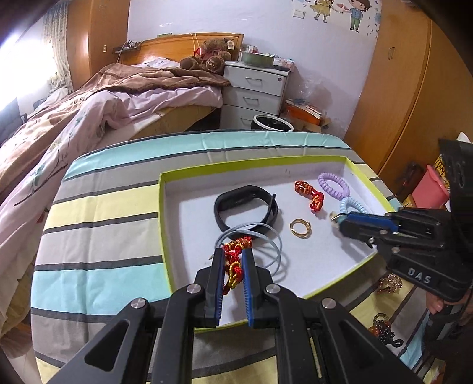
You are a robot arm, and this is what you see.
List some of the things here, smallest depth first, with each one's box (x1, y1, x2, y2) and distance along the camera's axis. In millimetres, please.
1. black fitness band: [214, 185, 278, 240]; 186 mm
2. purple spiral hair tie: [318, 172, 350, 201]; 223 mm
3. brown teddy bear: [180, 38, 234, 75]; 945 mm
4. white drawer cabinet: [220, 62, 289, 129]; 967 mm

